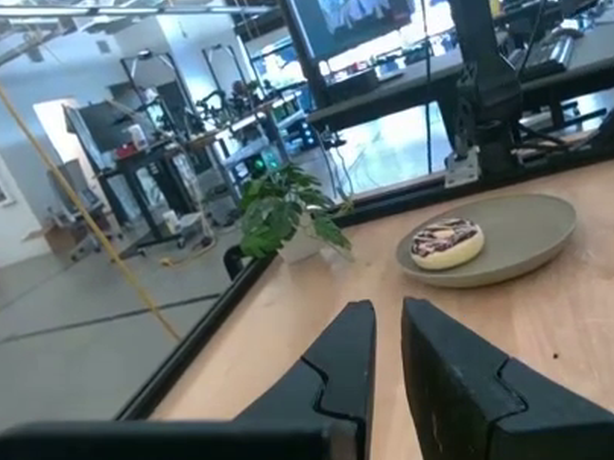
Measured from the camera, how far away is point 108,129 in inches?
171.72

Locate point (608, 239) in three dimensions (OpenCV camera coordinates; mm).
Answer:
(296, 9, 463)

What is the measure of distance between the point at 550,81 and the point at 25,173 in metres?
5.42

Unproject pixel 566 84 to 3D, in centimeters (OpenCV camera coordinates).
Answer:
(54.6, -30.8, 99.8)

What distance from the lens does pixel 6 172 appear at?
202.69 inches

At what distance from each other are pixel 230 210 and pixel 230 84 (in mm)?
1465

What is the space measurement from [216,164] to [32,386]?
2240 millimetres

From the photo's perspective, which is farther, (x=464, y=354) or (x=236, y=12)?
(x=236, y=12)

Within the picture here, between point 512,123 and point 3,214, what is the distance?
5.67m

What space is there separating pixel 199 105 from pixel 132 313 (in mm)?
2176

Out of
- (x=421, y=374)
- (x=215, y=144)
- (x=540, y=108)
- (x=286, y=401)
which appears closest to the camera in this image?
(x=286, y=401)

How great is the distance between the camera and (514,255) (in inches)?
19.43

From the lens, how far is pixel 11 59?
469.8cm

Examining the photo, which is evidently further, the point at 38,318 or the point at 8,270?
the point at 8,270

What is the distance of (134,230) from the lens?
4587 mm

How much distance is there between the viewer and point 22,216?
5.25 metres

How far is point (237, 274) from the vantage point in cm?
73.6

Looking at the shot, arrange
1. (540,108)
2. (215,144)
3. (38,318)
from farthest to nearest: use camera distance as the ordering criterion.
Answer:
(215,144), (38,318), (540,108)

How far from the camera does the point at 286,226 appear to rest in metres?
0.69

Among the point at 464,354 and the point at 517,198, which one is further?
the point at 517,198

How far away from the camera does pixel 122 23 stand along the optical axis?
4.97 metres

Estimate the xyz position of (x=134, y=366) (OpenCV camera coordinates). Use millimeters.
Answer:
(-849, 676, 2490)

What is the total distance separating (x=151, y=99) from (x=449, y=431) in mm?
4887
